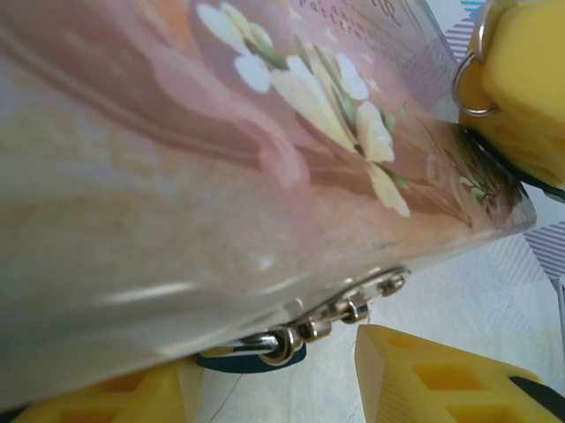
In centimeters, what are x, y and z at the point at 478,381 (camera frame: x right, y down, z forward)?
(3.7, 3.1, 6.3)

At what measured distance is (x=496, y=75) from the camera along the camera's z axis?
6.9 cm

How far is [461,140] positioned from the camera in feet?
0.304

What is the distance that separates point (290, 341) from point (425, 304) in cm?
18.1

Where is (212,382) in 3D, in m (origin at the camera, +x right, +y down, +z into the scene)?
(-0.021, 0.054, 0.109)

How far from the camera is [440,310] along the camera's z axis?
233 millimetres

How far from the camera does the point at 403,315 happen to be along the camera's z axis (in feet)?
0.659

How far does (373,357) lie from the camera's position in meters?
0.078

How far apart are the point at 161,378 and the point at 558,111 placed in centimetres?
9.1

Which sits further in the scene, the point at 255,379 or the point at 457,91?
the point at 255,379

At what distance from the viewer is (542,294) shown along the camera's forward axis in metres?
0.446

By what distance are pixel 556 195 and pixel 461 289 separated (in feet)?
0.621

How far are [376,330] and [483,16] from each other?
0.072m

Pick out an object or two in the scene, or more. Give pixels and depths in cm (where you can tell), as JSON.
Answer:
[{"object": "pink tin", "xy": [221, 151]}, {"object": "hasp", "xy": [353, 308]}, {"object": "padlock", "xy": [251, 359]}, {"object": "silvery shackle", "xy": [278, 345], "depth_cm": 7.2}]

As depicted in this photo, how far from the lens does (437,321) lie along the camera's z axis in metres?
0.226

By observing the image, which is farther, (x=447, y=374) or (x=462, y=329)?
(x=462, y=329)

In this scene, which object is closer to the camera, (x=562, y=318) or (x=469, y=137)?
(x=469, y=137)

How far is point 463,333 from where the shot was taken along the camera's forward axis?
0.805ft
